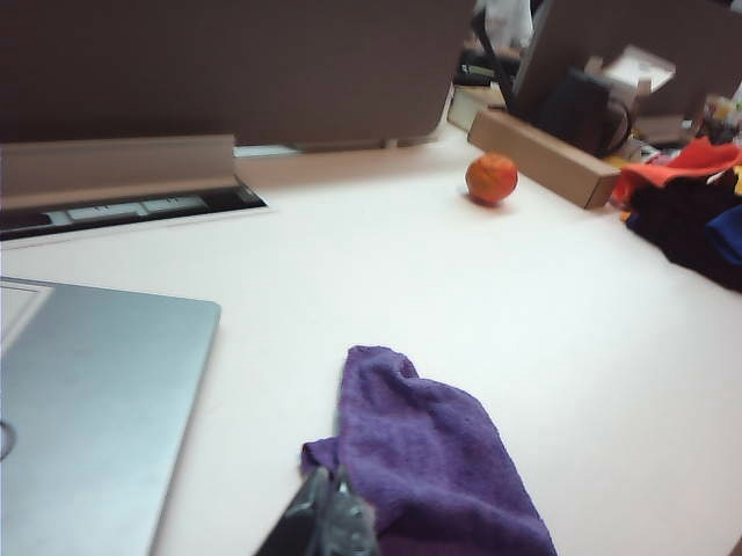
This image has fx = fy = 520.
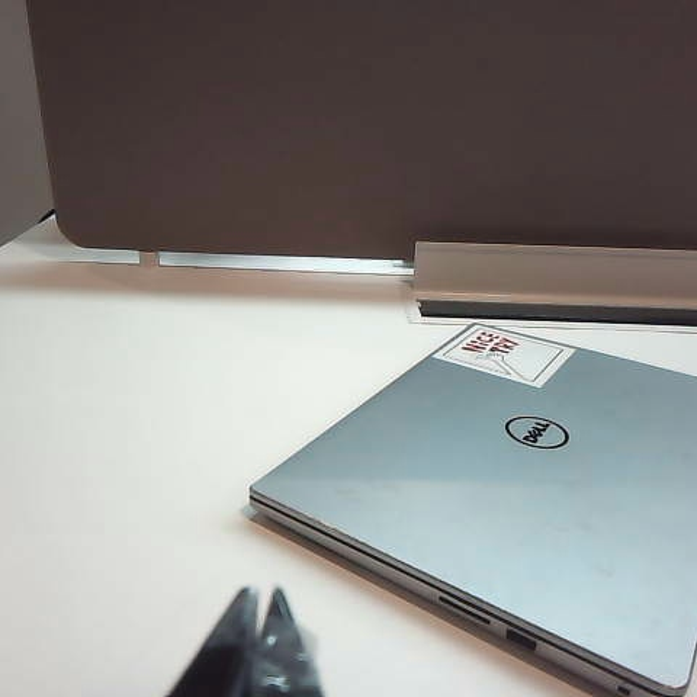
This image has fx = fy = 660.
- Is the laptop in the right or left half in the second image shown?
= right
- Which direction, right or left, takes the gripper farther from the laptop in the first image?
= right
